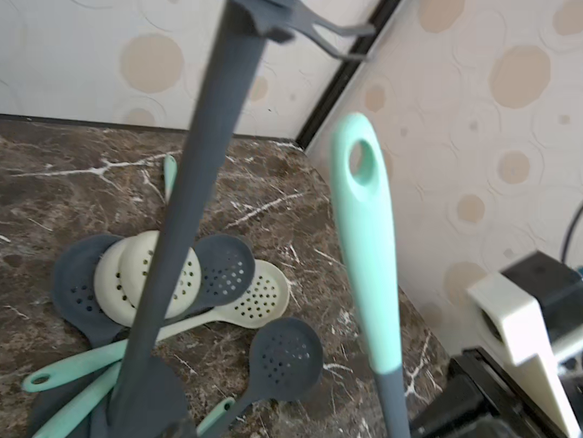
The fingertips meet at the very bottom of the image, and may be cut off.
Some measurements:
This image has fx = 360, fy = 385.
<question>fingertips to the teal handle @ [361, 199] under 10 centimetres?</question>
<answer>yes</answer>
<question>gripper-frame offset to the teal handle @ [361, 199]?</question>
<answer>0.9 centimetres right / 4.4 centimetres up / 4.5 centimetres forward</answer>
